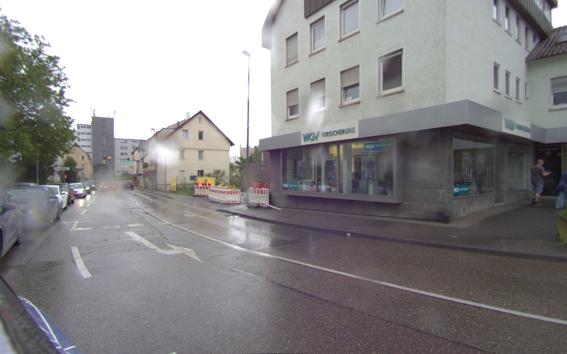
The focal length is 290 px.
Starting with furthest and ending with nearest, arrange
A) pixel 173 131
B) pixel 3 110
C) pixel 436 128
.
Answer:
pixel 173 131 > pixel 3 110 > pixel 436 128

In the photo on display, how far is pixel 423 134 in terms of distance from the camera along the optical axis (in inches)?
383

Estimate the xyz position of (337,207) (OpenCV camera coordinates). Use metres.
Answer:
(2.53, 1.34, 12.87)

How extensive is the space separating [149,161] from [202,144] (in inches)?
801

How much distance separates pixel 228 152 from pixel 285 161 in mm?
32073

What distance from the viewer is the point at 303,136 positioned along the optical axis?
44.8ft

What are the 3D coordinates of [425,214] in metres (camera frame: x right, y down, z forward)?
(4.84, 1.25, 9.72)

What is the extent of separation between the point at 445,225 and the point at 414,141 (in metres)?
2.83

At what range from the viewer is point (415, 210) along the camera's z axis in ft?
33.0

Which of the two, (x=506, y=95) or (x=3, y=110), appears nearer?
(x=506, y=95)

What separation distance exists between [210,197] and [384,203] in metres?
17.4

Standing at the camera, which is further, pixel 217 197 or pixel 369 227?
pixel 217 197

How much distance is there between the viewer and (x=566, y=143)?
13.5 metres

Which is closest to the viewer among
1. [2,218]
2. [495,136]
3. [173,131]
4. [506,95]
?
[2,218]

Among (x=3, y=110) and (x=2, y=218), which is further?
(x=3, y=110)

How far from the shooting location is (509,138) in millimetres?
12432

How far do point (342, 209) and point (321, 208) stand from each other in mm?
1236

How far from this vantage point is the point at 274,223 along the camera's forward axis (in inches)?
458

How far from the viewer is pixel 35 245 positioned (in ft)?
23.7

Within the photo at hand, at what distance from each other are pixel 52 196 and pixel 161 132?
3668 centimetres

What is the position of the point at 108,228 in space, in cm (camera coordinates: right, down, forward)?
(-585, 177, 1013)

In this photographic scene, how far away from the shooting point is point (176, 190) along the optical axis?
121 feet

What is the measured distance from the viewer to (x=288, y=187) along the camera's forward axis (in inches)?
591
